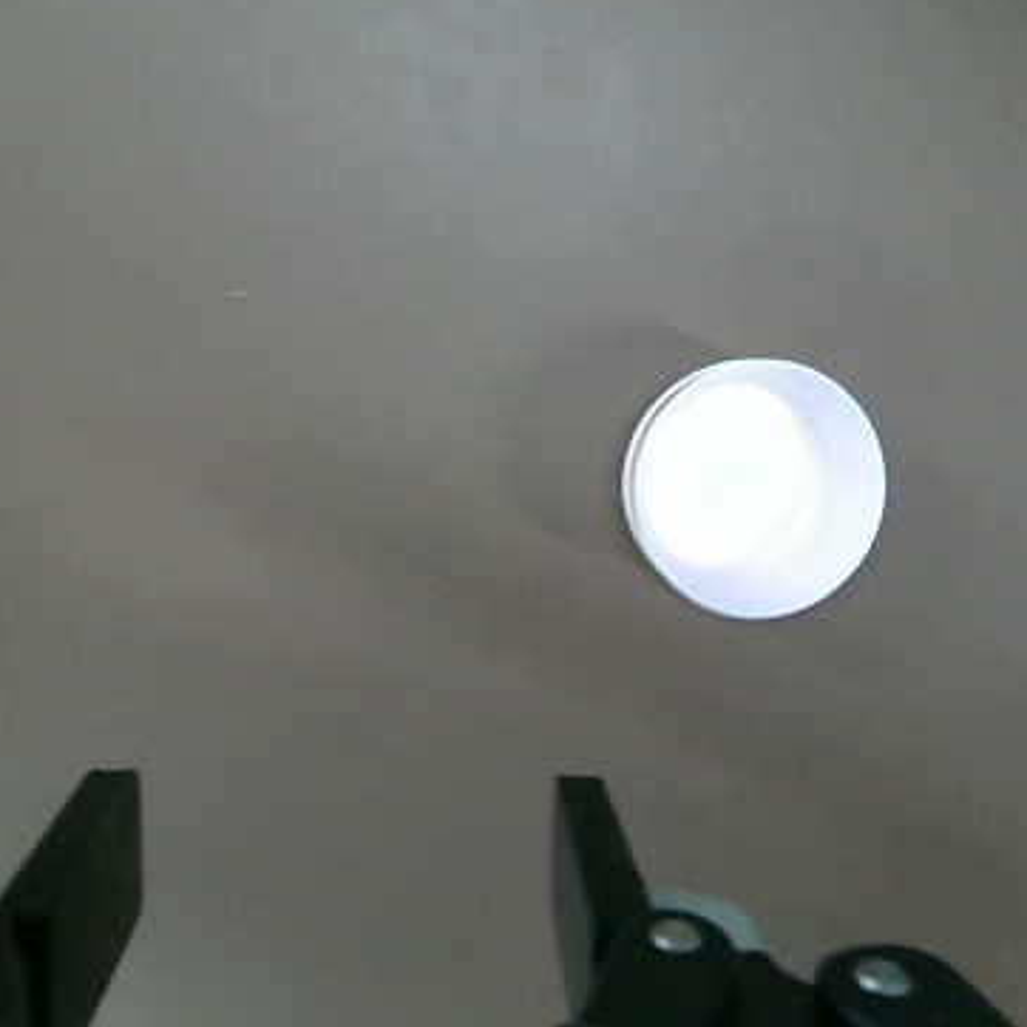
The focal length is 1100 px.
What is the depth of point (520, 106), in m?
0.55
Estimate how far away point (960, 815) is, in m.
0.57
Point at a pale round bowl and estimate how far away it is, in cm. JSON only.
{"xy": [753, 489], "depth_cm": 55.0}
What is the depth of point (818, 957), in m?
0.59
